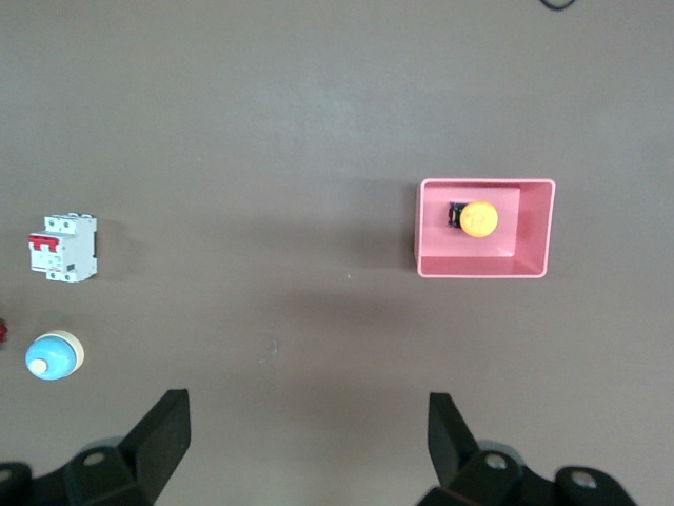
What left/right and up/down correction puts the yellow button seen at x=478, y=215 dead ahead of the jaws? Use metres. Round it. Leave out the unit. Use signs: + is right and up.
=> [0.16, 0.07]
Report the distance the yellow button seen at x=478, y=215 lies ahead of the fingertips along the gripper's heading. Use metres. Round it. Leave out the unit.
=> 0.27
